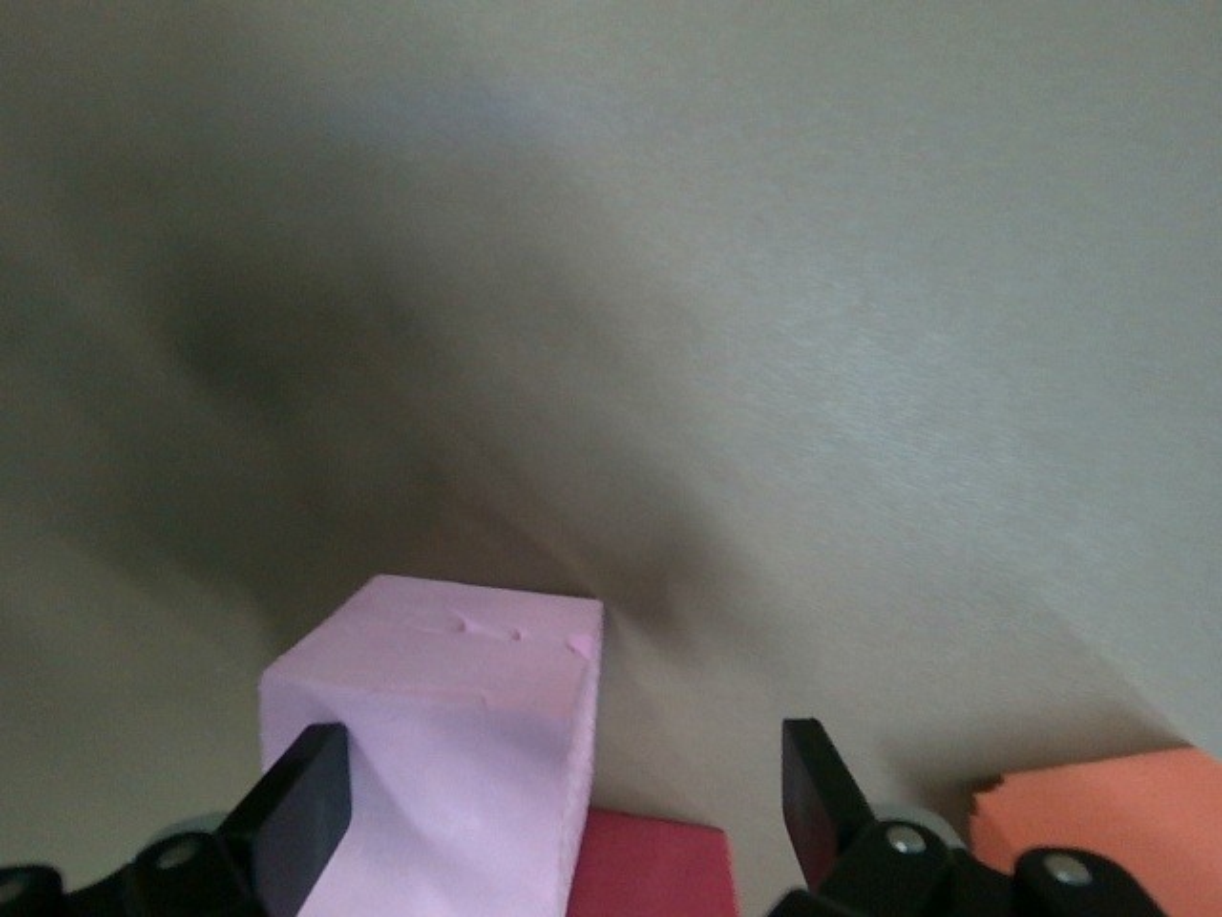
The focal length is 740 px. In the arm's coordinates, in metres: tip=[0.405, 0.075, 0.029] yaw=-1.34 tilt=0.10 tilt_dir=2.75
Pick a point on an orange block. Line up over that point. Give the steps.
Orange block: pixel (1108, 812)
Spot straight below the gripper: (566, 730)
Gap right in the image ≈ 0.131 m
Gap up in the image ≈ -0.030 m
Image right, in the arm's axes = (cos(yaw), sin(yaw)) = (cos(-1.34), sin(-1.34)) = (0.229, -0.973)
Image up, in the arm's axes = (-sin(yaw), cos(yaw)) = (0.973, 0.229)
Move = gap right × image right + gap up × image up = 0.131 × (0.229, -0.973) + (-0.030) × (0.973, 0.229) = (0.001, -0.134) m
Goal = tip + move = (0.405, 0.075) + (0.001, -0.134) = (0.406, -0.059) m
Length of the move = √(0.001² + (-0.134)²) = 0.134 m
Lined up before moving (within 0.02 m)? 0.134 ≥ 0.02, so no
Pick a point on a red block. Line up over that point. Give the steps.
Red block: pixel (650, 870)
Spot straight below the gripper: (566, 730)
Gap right in the image ≈ 0.018 m
Gap up in the image ≈ -0.048 m
Image right, in the arm's axes = (cos(yaw), sin(yaw)) = (cos(-1.34), sin(-1.34)) = (0.229, -0.973)
Image up, in the arm's axes = (-sin(yaw), cos(yaw)) = (0.973, 0.229)
Move = gap right × image right + gap up × image up = 0.018 × (0.229, -0.973) + (-0.048) × (0.973, 0.229) = (-0.043, -0.029) m
Goal = tip + move = (0.405, 0.075) + (-0.043, -0.029) = (0.362, 0.046) m
Length of the move = √((-0.043)² + (-0.029)²) = 0.052 m
Lined up before moving (within 0.02 m)? 0.052 ≥ 0.02, so no
